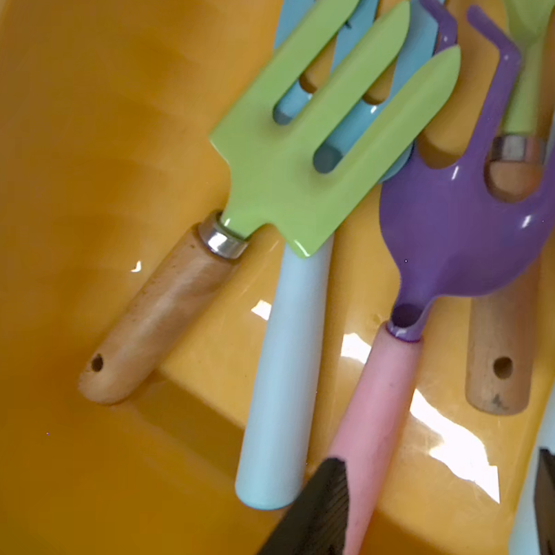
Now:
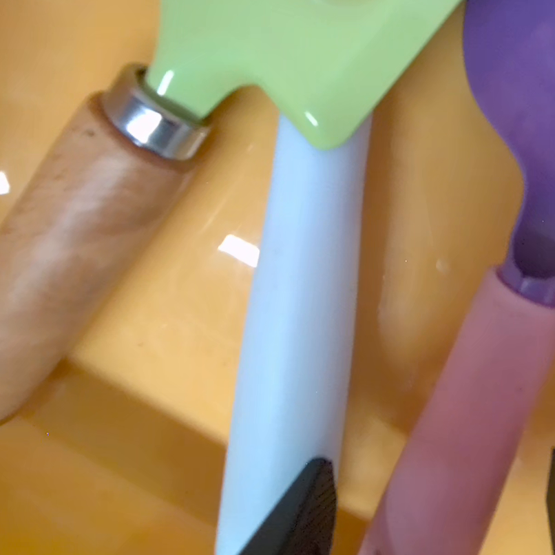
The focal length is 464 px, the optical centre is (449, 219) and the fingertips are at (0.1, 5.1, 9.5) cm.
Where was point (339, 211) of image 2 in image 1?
[310, 289]
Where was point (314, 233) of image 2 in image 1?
[296, 300]
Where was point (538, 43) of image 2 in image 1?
[411, 207]
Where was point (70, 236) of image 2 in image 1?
[175, 296]
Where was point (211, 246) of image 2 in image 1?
[246, 306]
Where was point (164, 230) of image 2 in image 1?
[221, 295]
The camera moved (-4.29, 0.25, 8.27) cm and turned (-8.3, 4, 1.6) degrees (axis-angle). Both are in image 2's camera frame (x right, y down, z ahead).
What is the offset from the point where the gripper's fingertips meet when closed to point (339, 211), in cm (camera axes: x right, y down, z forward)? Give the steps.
In image 1: (310, 289)
Lens distortion: small
Without the rotation = (310, 289) rotated by (8.3, -4, -1.6) degrees = (277, 226)
Disparity in x = 277 − 339 = -62 px
Pixels from centre = 277 − 449 = -172 px
Depth = (focal length × move right − pixels from centre × move ahead) / disparity = (464 × (-4.29) − (-172) × 8.27) / (-62) = (-1990.56 − (-1422.44)) / (-62) = -568.12 / (-62) = 9.2 cm
Right of the camera = (x − centre x) × depth / focal length = (339 − 449) × 9.2 / 464 = -2.2 cm
Down from the camera = (y − centre y) × depth / focal length = (211 − 219) × 9.2 / 464 = -0.2 cm
Offset = (right, down, depth) − fingertips = (-2.2, -0.2, 9.2) − (0.1, 5.1, 9.5) = (-2.3, -5.3, -0.3) cm
Between the fingers? no
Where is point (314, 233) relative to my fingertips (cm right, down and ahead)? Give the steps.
In image 1: (296, 300)
Lens distortion: small
Without the rotation = (296, 300) rotated by (8.3, -4, -1.6) degrees = (263, 238)
Disparity in x = 263 − 314 = -51 px
Pixels from centre = 263 − 449 = -186 px
Depth = (focal length × move right − pixels from centre × move ahead) / disparity = (464 × (-4.29) − (-186) × 8.27) / (-51) = (-1990.56 − (-1538.22)) / (-51) = -452.34 / (-51) = 8.9 cm
Right of the camera = (x − centre x) × depth / focal length = (314 − 449) × 8.9 / 464 = -2.6 cm
Down from the camera = (y − centre y) × depth / focal length = (233 − 219) × 8.9 / 464 = 0.3 cm
Offset = (right, down, depth) − fingertips = (-2.6, 0.3, 8.9) − (0.1, 5.1, 9.5) = (-2.7, -4.8, -0.6) cm
Between the fingers? no
